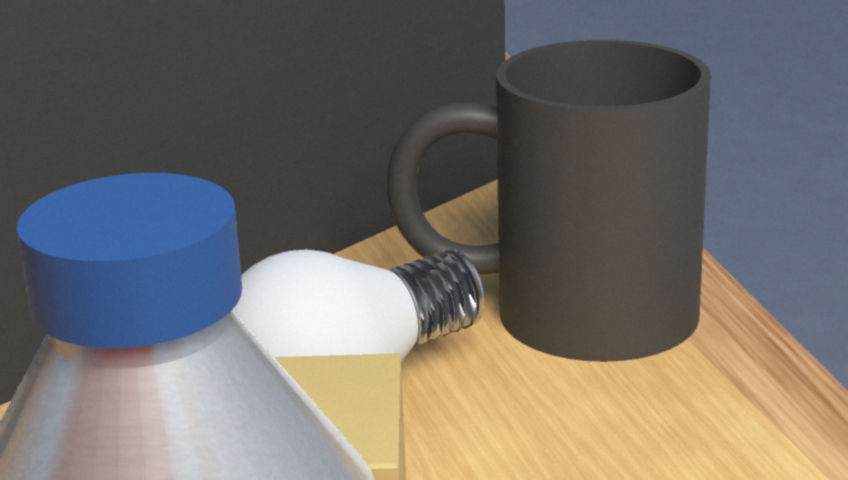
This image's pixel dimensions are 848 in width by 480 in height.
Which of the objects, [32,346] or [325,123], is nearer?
[32,346]

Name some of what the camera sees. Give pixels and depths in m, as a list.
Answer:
- mug (584,195): 0.482 m

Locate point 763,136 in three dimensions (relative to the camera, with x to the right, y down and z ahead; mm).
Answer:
(660, -201, 3050)

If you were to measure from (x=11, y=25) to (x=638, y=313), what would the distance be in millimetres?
212

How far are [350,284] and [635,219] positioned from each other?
0.094 meters

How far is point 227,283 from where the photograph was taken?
0.713 feet

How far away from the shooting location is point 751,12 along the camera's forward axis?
378.6 centimetres

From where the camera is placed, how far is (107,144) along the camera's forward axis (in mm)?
496

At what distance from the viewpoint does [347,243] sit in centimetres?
59.0

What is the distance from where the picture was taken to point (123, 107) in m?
0.496

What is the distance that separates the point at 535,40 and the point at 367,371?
10.811 ft

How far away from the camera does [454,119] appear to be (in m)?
0.504

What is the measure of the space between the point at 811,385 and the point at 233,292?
1.015 ft

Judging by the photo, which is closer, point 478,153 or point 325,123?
point 325,123

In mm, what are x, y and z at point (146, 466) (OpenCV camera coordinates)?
(-38, 31, 213)

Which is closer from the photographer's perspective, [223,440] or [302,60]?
[223,440]

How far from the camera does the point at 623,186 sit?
0.480 meters

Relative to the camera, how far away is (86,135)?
0.489 metres
